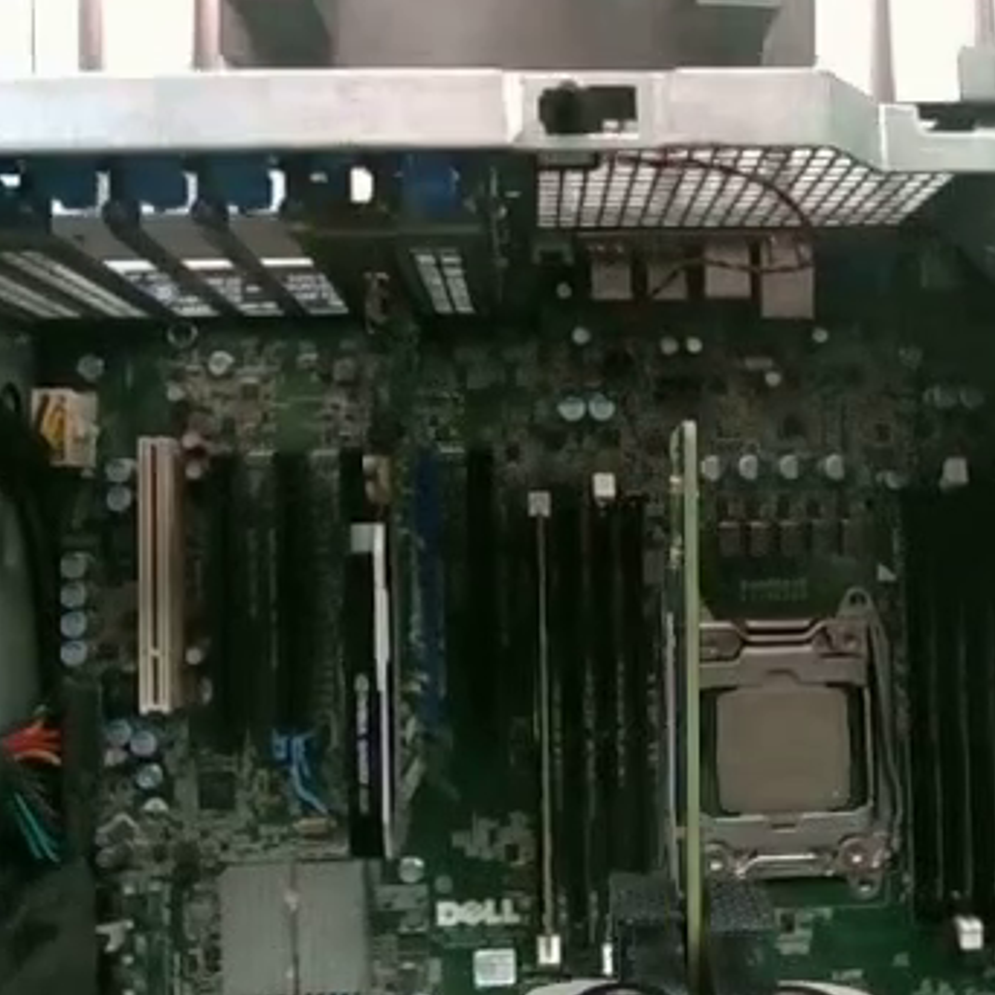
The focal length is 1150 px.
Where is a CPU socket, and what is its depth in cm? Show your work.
Location: (802, 784)
Edge pixels: (796, 623), (802, 878)
Apparent size = sqrt((802 - 796)^2 + (878 - 623)^2) = 255 px
Actual size: about 8.3 cm
Depth = focal length * actual size / apparent size = 1150 * 8.3 / 255 = 37.4 cm
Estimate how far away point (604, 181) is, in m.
0.304
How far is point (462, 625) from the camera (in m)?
0.375
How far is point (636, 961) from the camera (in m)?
0.141
